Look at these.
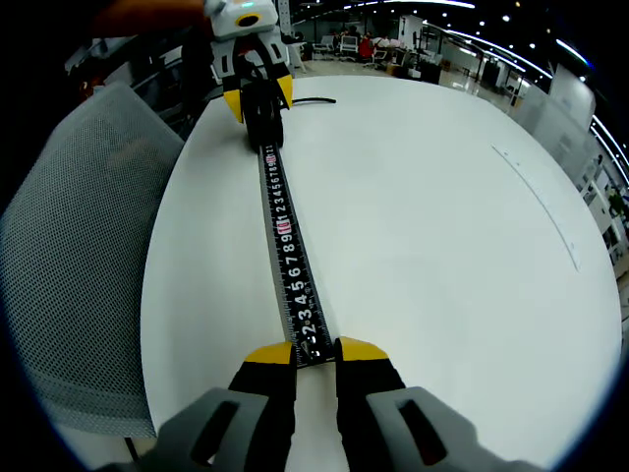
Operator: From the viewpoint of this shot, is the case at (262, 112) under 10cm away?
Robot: no
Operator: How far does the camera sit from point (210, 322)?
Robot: 13.7cm
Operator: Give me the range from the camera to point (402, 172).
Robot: 21.8cm
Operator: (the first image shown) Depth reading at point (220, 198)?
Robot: 20.6cm
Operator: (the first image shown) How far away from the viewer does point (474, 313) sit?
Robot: 13.0cm
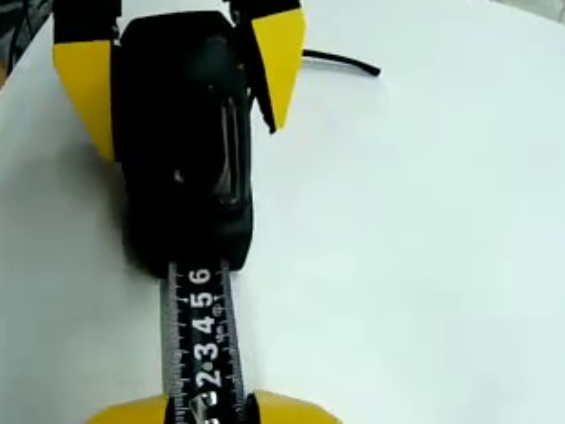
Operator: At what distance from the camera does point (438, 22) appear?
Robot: 37.1cm
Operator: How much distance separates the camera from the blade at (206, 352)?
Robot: 12.1cm
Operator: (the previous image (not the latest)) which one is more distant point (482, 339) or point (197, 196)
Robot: point (197, 196)
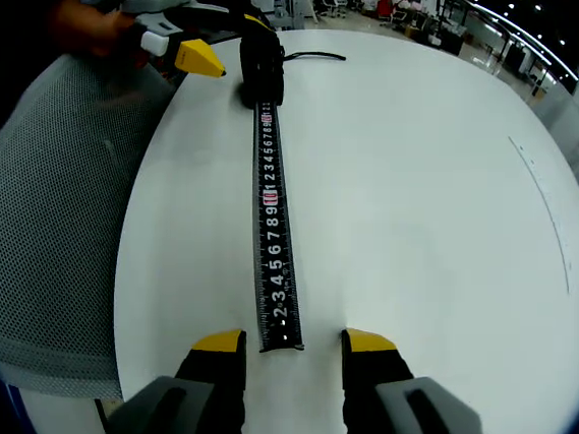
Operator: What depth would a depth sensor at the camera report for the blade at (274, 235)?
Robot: 14.3cm
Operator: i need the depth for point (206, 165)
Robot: 19.6cm
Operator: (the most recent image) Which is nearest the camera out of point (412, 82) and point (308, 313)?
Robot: point (308, 313)
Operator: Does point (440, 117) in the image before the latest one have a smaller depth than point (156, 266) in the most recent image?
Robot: no
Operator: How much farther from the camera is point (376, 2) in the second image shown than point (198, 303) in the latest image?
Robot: 24.5cm
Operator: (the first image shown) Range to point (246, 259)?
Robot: 16.5cm
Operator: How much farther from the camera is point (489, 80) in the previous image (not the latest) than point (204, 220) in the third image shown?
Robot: 13.1cm
